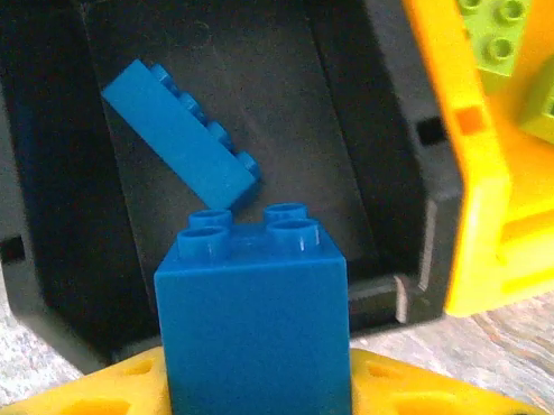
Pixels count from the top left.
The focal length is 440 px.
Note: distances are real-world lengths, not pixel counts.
**Question:** Can you measure the point at [171, 199] to the point at [399, 295]?
**Answer:** ~0.102 m

**Question:** Is the point at [48, 257] more than 0.29 m from where the picture was taken? True or false?
**Answer:** false

**Question:** Using depth, how far is the point at [48, 257] from the point at [162, 227]?
**Answer:** ~0.072 m

**Question:** Kindly provide the distance between the point at [517, 280] and the point at [165, 275].
**Answer:** ~0.126 m

**Question:** From where the camera is, is the point at [116, 356] the more distant one compared to the point at [165, 275]? True or false?
**Answer:** true

